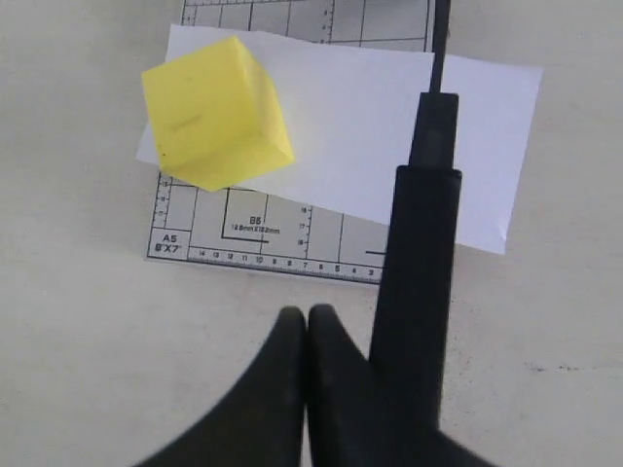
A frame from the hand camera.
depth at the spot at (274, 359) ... 90 millimetres
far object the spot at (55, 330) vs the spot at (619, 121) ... the spot at (55, 330)
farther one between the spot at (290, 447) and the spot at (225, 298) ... the spot at (225, 298)
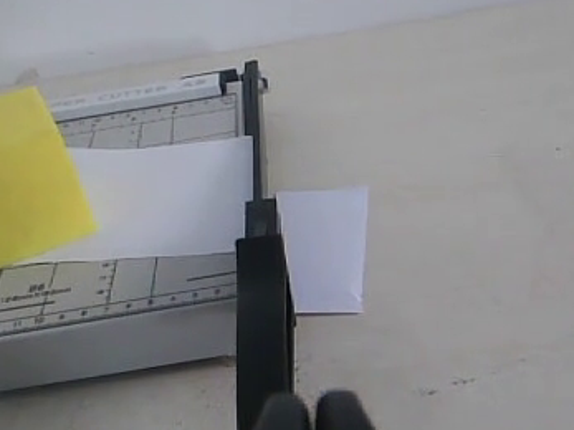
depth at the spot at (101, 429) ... 360 millimetres
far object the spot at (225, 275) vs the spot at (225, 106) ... the spot at (225, 106)
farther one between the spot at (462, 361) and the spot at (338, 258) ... the spot at (338, 258)
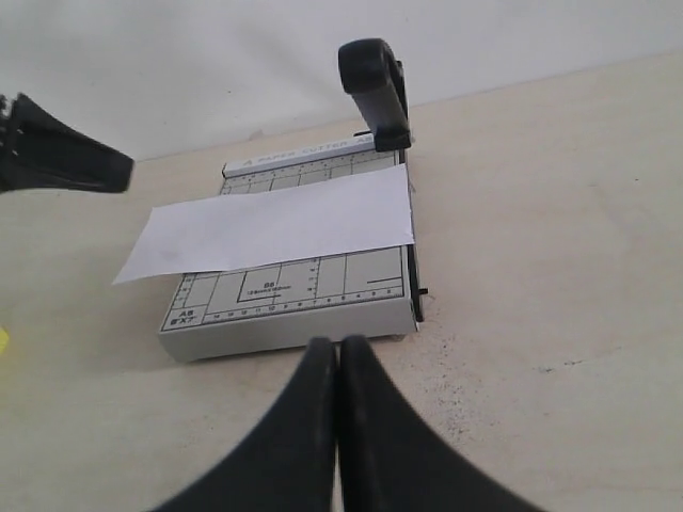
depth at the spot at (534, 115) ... 550 millimetres
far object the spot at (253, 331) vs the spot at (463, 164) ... the spot at (463, 164)
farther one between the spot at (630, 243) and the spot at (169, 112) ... the spot at (169, 112)
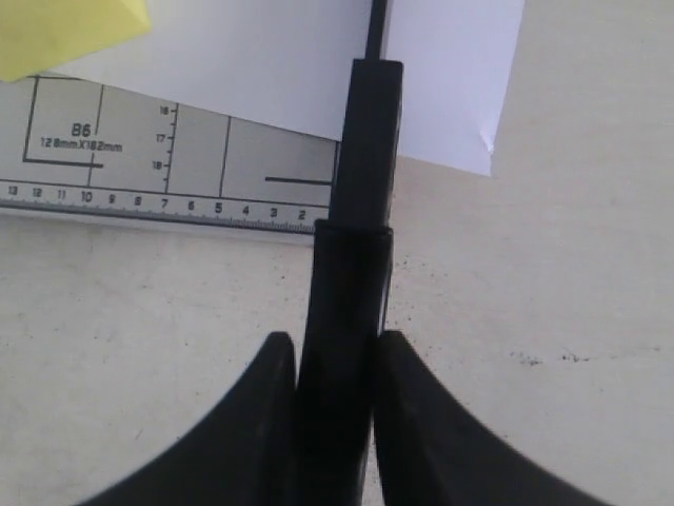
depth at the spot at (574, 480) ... 183 millimetres
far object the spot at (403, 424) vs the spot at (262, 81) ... the spot at (262, 81)
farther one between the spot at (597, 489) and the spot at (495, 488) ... the spot at (597, 489)
